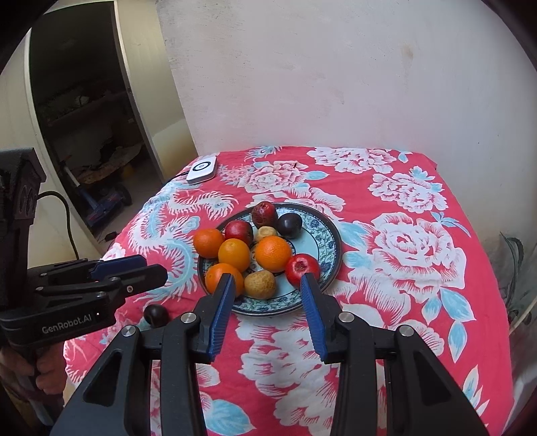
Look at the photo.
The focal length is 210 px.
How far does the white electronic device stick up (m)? 0.016 m
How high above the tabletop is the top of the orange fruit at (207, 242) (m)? 0.038 m
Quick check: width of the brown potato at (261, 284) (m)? 0.026 m
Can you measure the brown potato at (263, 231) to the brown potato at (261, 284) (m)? 0.065 m
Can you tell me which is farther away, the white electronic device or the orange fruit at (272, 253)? The white electronic device
